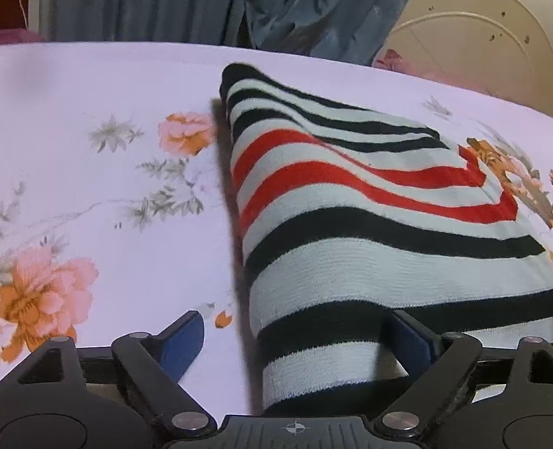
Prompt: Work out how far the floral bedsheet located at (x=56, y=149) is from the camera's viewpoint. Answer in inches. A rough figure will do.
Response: 10

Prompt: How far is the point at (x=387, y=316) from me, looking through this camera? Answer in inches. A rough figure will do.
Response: 5

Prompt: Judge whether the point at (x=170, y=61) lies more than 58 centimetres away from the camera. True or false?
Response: false

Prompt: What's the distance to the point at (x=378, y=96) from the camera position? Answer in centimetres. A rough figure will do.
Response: 47

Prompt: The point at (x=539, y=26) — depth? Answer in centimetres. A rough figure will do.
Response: 143

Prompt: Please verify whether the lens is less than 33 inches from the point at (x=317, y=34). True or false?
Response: false

